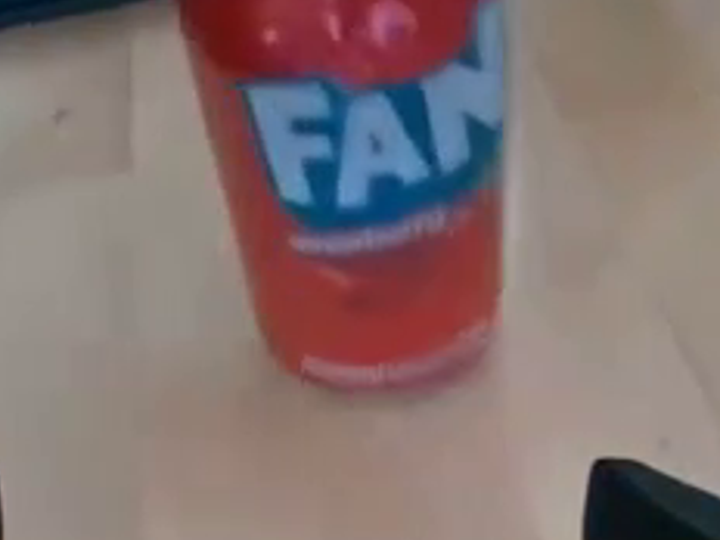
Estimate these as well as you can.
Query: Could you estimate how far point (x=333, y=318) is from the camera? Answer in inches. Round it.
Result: ~9 in
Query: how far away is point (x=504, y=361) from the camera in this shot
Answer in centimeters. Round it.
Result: ~27 cm
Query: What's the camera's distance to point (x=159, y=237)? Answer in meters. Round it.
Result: ~0.31 m
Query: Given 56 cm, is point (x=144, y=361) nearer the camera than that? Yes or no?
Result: yes
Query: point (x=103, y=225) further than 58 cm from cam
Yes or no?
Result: no
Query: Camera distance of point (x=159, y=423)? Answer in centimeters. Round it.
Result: ~26 cm
